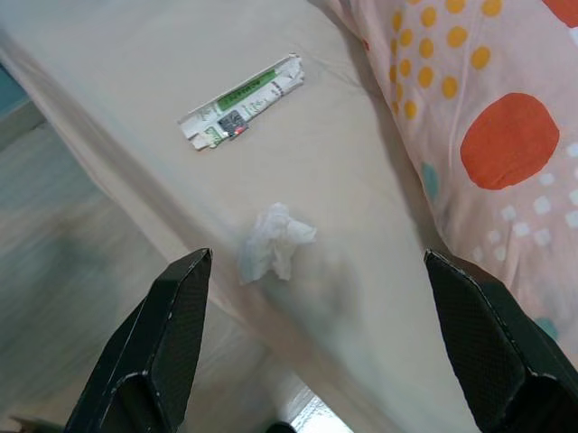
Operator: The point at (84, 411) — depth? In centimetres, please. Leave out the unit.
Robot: 6.1
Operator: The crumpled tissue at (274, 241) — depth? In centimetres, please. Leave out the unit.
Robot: 31.8
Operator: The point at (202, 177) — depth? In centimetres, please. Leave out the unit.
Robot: 36.9
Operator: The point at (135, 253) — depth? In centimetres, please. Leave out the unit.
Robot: 83.1
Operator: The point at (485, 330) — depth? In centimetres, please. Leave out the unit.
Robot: 7.8
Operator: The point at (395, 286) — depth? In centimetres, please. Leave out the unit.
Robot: 31.6
